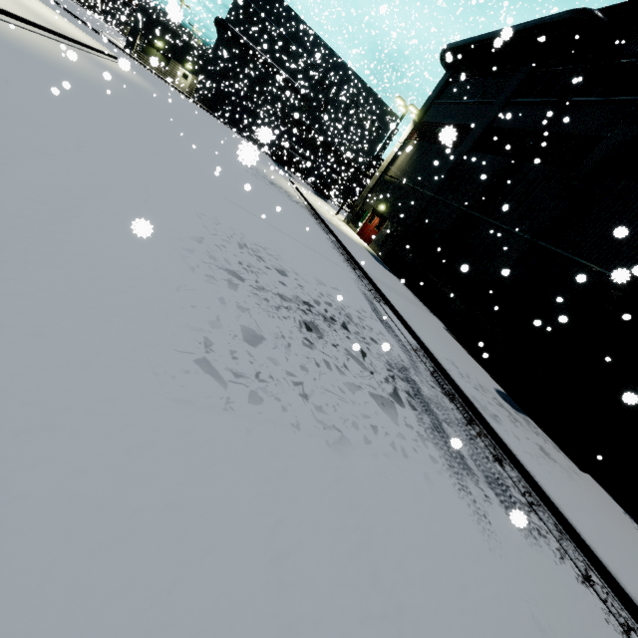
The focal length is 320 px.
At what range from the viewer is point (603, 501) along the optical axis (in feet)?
24.8

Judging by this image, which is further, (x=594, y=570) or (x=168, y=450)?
(x=594, y=570)

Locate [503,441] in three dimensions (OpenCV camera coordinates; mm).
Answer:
(3924, 2591, 6770)

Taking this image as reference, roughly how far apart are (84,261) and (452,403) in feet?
24.6

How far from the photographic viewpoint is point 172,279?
4.53 meters

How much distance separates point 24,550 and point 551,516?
728 centimetres

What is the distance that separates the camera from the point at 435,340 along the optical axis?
35.4 feet

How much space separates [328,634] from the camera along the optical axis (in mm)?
2166

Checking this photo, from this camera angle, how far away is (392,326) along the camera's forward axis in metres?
9.97

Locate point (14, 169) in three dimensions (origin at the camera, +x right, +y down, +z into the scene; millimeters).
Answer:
(-4173, -2042, 4371)

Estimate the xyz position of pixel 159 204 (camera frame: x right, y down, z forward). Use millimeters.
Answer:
(-3243, -2313, 6465)

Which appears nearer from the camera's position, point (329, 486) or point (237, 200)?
point (329, 486)

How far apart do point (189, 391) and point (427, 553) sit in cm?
293

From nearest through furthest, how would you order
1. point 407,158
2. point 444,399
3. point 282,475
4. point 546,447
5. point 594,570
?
point 282,475, point 594,570, point 444,399, point 546,447, point 407,158

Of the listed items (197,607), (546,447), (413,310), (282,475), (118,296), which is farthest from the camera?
(413,310)

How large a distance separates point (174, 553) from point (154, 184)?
746 cm

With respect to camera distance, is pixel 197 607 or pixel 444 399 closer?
pixel 197 607

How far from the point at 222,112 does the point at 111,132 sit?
4173 centimetres

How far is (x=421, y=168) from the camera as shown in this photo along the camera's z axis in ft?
71.5

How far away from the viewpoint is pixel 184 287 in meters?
4.54

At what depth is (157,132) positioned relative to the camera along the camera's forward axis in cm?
1212

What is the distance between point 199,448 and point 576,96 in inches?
799

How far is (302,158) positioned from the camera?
121 ft
